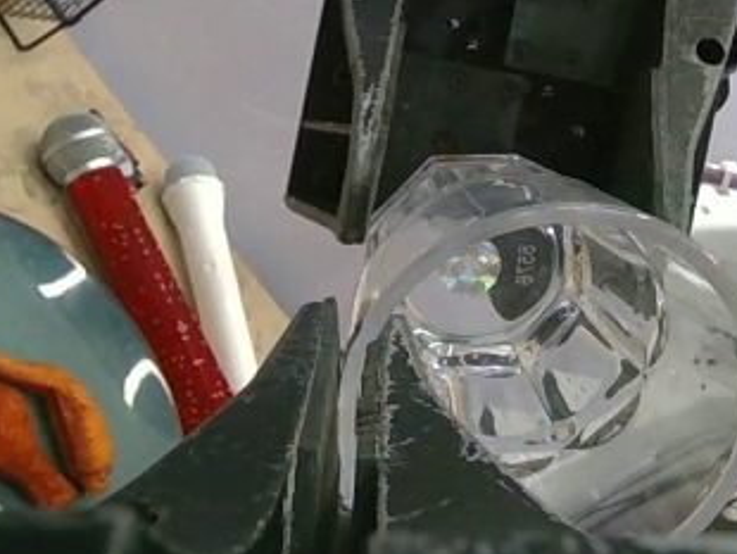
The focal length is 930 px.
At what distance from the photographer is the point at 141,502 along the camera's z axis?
77mm

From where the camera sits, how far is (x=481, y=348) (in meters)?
0.184

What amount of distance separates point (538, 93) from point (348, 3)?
67mm

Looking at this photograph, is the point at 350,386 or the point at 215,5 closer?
the point at 350,386

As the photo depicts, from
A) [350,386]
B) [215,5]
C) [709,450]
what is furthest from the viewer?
[215,5]

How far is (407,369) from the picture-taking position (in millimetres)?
116

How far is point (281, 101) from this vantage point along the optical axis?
799mm

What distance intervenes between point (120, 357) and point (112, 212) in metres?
0.109

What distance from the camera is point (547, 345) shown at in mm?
176

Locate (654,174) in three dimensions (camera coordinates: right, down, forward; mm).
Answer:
(63, -22, 200)

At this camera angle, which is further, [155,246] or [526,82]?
[155,246]

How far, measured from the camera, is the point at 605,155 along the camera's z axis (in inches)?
9.99

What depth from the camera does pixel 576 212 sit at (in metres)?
0.130

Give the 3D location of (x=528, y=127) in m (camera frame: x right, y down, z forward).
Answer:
(0.047, -0.044, 0.266)

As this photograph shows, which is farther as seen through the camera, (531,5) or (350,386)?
(531,5)

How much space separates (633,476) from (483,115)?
0.137 m

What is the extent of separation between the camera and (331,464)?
0.094 metres

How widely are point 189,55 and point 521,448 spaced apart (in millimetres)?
690

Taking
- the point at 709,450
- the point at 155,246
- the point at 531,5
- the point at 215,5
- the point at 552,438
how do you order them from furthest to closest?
the point at 215,5
the point at 155,246
the point at 531,5
the point at 552,438
the point at 709,450

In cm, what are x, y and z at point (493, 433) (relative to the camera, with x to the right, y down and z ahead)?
(2.2, 2.8, 16.8)

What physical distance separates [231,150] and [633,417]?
2.291 ft

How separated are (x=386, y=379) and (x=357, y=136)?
0.096 meters

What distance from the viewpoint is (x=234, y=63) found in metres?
0.790
